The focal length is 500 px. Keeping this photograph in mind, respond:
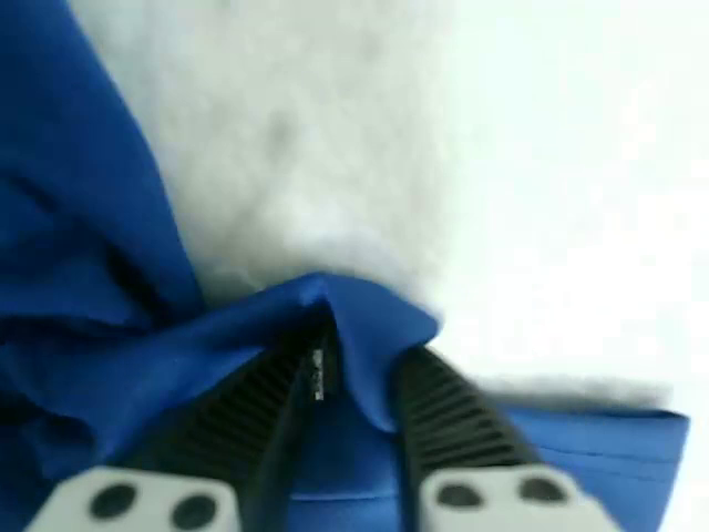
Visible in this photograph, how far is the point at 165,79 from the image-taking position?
97 millimetres

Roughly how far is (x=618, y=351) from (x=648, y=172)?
0.149ft

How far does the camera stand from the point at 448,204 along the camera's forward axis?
0.335ft

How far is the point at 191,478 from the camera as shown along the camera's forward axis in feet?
0.257

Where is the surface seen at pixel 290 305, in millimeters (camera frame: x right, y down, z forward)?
(-18, 9, 117)

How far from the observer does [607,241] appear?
0.103 meters

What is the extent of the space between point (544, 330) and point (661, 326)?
0.084 ft

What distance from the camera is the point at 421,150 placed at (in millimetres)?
98

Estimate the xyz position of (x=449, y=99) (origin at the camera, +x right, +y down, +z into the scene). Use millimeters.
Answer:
(15, -31, 92)

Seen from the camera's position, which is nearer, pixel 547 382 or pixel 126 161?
pixel 126 161

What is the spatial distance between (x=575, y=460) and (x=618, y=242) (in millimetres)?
61

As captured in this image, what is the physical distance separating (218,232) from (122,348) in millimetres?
39

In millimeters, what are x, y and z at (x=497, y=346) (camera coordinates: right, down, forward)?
(32, 19, 121)

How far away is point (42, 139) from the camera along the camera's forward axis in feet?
0.338

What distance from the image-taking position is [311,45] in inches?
3.61

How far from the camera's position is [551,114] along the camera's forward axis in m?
0.090

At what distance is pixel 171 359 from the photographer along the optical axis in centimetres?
12.1

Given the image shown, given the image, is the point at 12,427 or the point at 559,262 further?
the point at 12,427

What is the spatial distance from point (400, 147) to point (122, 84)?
0.056 m

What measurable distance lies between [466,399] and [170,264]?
73 mm

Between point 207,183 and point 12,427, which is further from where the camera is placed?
point 12,427
